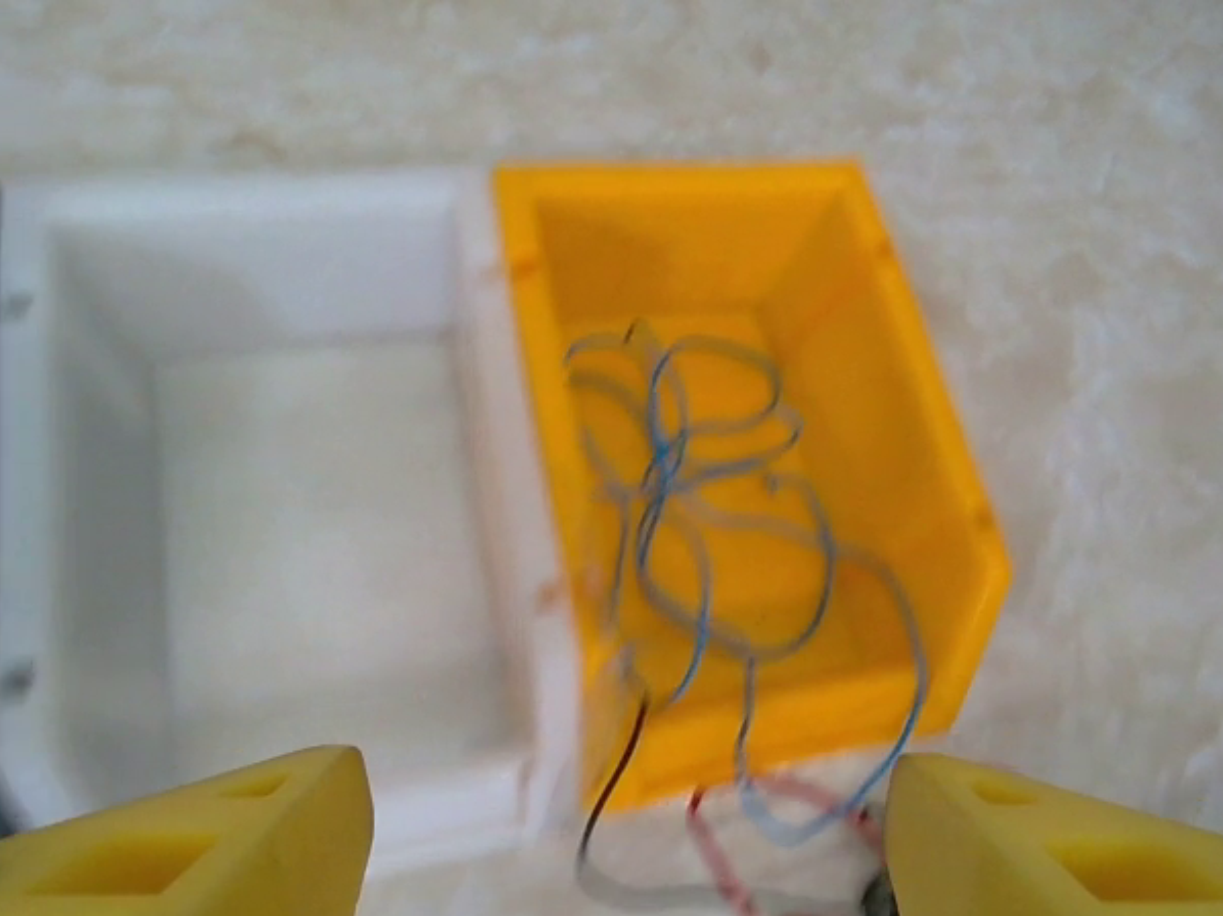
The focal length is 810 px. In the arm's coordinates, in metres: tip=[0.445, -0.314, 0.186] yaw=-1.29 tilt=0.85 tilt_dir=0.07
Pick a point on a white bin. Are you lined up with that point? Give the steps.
White bin: at (275, 532)
Spot straight below the gripper: (511, 797)
Offset right in the image ≈ -0.076 m
Offset up in the image ≈ 0.078 m
Image right, in the arm's axes = (cos(yaw), sin(yaw)) = (cos(-1.29), sin(-1.29)) = (0.277, -0.961)
Image up, in the arm's axes = (-sin(yaw), cos(yaw)) = (0.961, 0.277)
Move = offset right × image right + offset up × image up = -0.076 × (0.277, -0.961) + 0.078 × (0.961, 0.277) = (0.054, 0.095) m
Target = tip + move = (0.445, -0.314) + (0.054, 0.095) = (0.499, -0.219) m
Distance to move = √(0.054² + 0.095²) = 0.109 m
Lined up (within 0.02 m)? 0.109 ≥ 0.02, so no
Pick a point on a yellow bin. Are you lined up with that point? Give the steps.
Yellow bin: at (769, 256)
Spot straight below the gripper: (511, 797)
Offset right in the image ≈ 0.078 m
Offset up in the image ≈ 0.177 m
Image right, in the arm's axes = (cos(yaw), sin(yaw)) = (cos(-1.29), sin(-1.29)) = (0.277, -0.961)
Image up, in the arm's axes = (-sin(yaw), cos(yaw)) = (0.961, 0.277)
Move = offset right × image right + offset up × image up = 0.078 × (0.277, -0.961) + 0.177 × (0.961, 0.277) = (0.192, -0.026) m
Target = tip + move = (0.445, -0.314) + (0.192, -0.026) = (0.637, -0.340) m
Distance to move = √(0.192² + (-0.026)²) = 0.194 m
Lined up (within 0.02 m)? 0.194 ≥ 0.02, so no
